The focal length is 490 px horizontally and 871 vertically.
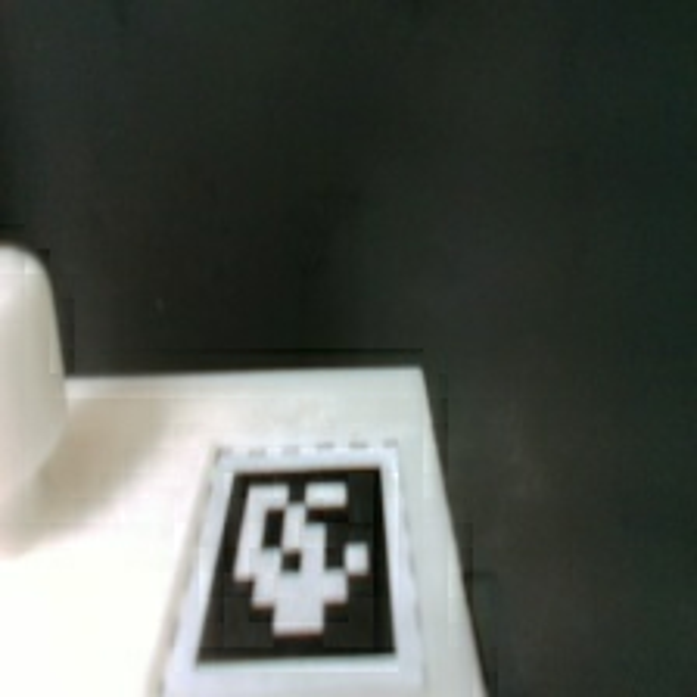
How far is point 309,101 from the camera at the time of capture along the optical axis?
0.118 m

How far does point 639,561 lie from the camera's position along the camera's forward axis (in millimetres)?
149

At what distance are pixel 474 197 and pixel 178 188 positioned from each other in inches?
2.90

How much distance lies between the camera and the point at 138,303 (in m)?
0.129

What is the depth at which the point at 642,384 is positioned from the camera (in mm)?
136

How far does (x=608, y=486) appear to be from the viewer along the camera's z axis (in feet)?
0.471

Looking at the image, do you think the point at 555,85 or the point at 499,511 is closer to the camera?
the point at 555,85

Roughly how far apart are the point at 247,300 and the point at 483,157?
6.4cm

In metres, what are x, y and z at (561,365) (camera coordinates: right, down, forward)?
(0.057, 0.003, 0.135)

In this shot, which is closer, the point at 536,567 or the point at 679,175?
the point at 679,175

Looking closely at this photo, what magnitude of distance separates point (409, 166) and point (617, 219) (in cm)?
5.4

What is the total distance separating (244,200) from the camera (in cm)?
12.3

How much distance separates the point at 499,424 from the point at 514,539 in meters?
0.023

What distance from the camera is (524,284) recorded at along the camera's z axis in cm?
12.9

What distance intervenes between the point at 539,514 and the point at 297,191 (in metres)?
0.088

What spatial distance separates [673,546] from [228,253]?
139mm

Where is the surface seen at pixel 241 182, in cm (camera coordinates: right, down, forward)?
(-2.8, -2.2, 12.2)

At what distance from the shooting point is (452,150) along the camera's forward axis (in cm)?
12.1

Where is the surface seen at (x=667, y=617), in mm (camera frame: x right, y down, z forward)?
(98, 48, 154)

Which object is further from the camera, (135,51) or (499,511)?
(499,511)

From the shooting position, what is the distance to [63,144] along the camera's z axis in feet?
0.392
